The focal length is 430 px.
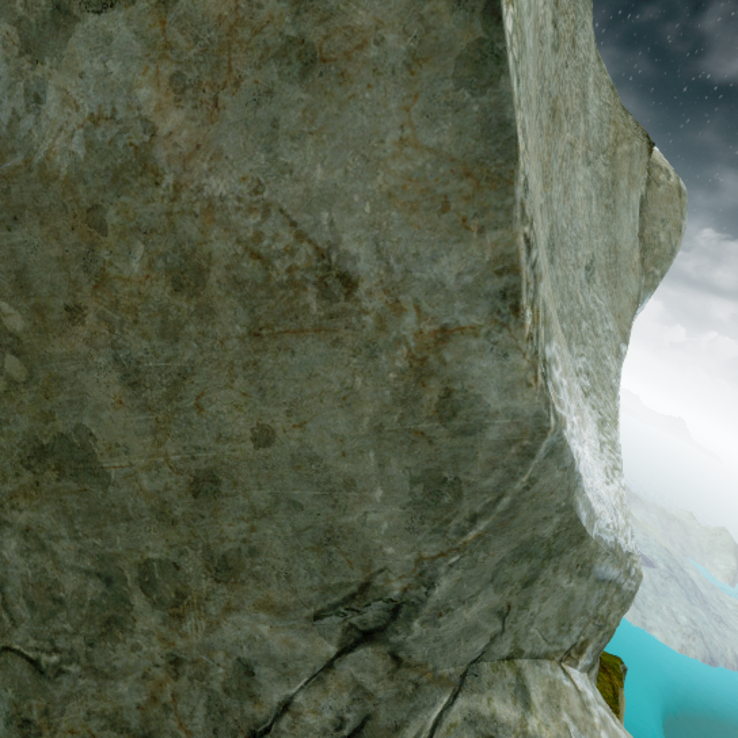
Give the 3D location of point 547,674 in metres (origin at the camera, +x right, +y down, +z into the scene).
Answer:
(0.68, 1.17, 1.65)

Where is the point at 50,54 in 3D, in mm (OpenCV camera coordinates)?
(-902, -891, 1248)

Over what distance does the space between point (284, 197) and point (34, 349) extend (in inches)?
38.0

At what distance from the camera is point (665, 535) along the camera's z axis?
74.9 m

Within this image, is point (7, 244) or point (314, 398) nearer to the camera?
point (314, 398)

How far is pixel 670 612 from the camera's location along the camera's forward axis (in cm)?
4666

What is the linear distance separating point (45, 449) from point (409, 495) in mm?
1223

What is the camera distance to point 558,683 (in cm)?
166

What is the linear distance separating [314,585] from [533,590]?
30.9 inches

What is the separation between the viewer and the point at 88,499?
4.80 feet

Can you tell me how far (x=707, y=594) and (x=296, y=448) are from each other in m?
82.0

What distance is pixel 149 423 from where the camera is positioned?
4.48 ft

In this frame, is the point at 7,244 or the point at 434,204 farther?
the point at 7,244

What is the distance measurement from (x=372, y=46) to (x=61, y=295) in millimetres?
1153

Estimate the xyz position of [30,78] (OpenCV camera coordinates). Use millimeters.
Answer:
(-974, -838, 1268)

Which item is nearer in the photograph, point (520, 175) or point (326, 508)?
point (520, 175)

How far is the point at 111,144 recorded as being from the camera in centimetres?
125

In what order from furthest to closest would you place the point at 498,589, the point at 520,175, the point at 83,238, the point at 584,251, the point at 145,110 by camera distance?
the point at 584,251
the point at 498,589
the point at 83,238
the point at 145,110
the point at 520,175

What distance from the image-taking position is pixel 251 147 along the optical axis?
1180 mm

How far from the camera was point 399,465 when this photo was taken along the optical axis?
4.07 feet

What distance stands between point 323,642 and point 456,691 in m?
0.50

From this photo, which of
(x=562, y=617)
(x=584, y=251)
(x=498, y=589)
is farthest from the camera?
(x=584, y=251)

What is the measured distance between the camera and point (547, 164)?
85.1 inches
